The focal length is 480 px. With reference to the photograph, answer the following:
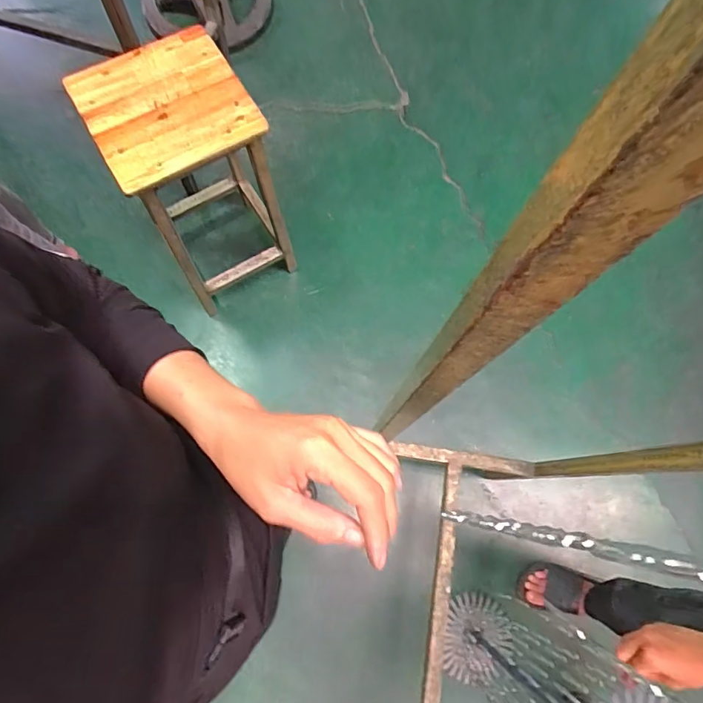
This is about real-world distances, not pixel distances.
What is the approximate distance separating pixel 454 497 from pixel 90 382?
3.024 ft

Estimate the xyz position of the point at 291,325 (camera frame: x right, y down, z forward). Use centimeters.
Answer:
(-20.1, -8.5, 159.4)

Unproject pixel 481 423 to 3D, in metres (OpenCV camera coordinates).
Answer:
(0.395, 0.219, 1.452)

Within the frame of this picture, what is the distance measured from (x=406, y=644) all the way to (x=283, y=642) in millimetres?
348

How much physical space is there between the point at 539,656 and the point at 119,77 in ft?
4.38

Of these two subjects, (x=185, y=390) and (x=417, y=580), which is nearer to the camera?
(x=185, y=390)

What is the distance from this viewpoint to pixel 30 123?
1.60 meters

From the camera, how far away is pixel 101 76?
3.057 feet

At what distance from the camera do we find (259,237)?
1.56m

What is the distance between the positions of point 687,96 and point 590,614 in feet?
4.87

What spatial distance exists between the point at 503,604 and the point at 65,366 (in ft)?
4.43

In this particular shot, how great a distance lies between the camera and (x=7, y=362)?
220 millimetres

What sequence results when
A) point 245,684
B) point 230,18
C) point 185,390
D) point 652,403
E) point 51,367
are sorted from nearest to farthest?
point 51,367, point 185,390, point 245,684, point 652,403, point 230,18

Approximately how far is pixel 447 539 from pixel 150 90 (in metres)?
1.09

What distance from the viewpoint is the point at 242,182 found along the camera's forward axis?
4.745ft

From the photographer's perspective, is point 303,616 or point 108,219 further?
point 108,219

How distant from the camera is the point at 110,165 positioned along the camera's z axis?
2.940ft

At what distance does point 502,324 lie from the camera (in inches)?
9.35

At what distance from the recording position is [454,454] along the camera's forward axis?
1.06 m

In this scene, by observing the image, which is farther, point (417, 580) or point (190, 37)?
point (417, 580)

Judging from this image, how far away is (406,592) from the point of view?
1.37 m

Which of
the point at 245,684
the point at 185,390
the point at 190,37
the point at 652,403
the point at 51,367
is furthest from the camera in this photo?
the point at 652,403

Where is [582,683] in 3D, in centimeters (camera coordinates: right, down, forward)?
(34.3, 49.3, 71.2)
